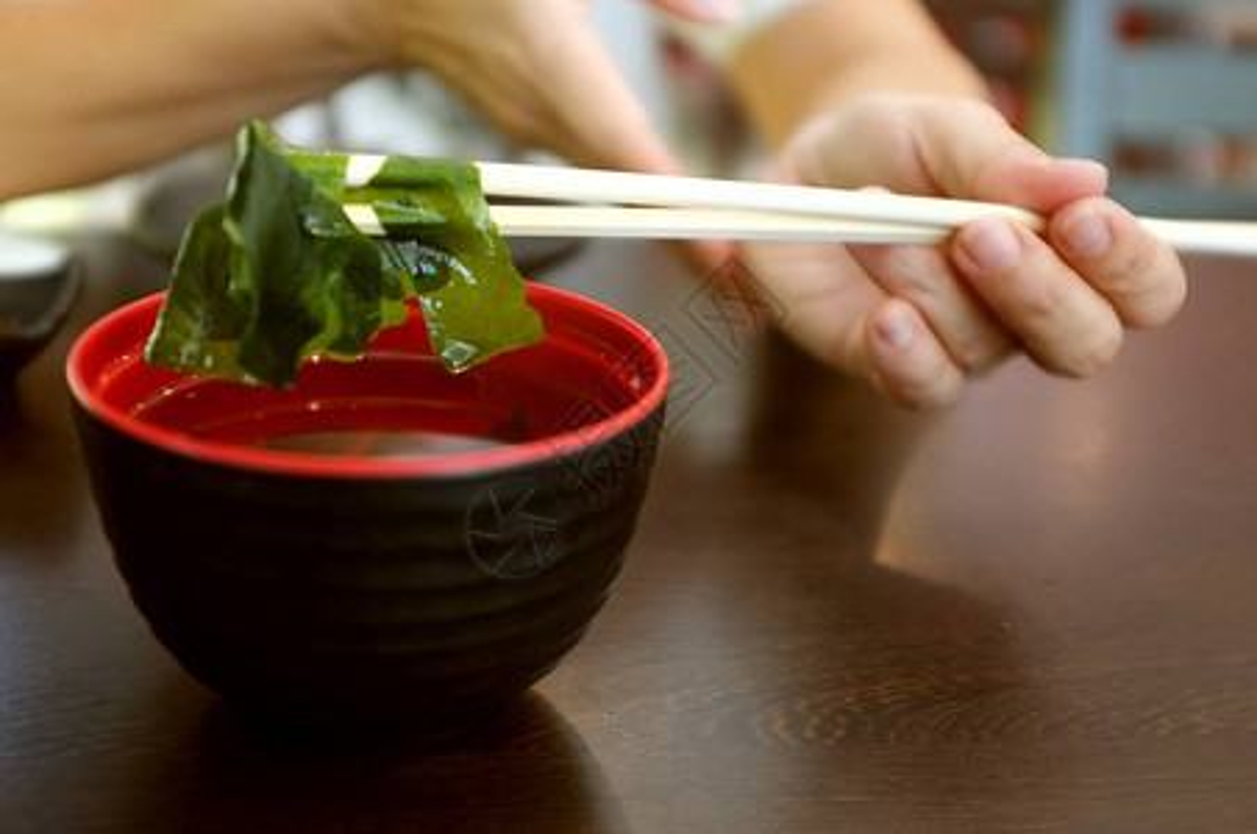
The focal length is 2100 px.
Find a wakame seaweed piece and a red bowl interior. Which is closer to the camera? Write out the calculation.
Wakame seaweed piece: pixel (332, 271), depth: about 40.4 cm
Red bowl interior: pixel (385, 398), depth: about 45.5 cm
Depths: 40.4 < 45.5
Closer to the camera: wakame seaweed piece
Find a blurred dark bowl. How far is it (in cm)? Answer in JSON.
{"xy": [374, 515], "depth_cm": 37.1}
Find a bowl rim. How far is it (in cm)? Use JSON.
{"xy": [374, 462], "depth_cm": 36.8}
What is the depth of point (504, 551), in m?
0.383
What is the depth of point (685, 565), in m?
0.505
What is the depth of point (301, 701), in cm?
39.8
